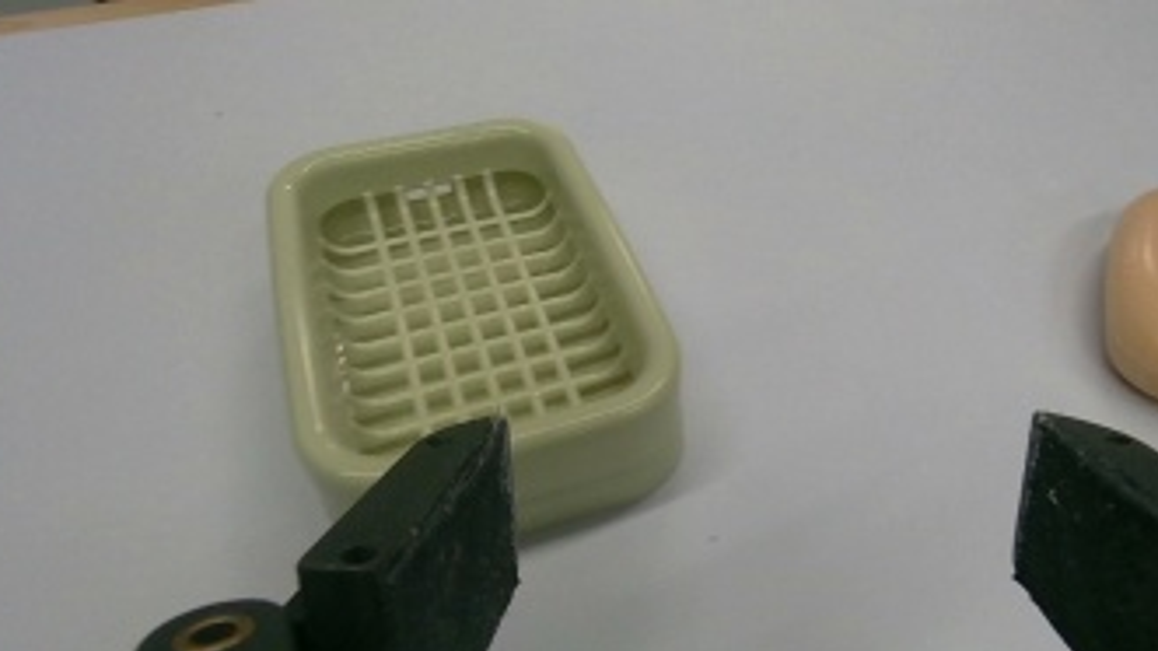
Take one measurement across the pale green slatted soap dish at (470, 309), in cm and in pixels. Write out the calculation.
Physical span ≈ 8.4 cm
Edges: (283, 362), (656, 302)
Apparent span = √((656 - 283)² + (362 - 302)²) = 378 px
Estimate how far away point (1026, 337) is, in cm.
22.6
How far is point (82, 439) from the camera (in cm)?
18.7
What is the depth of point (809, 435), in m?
0.199
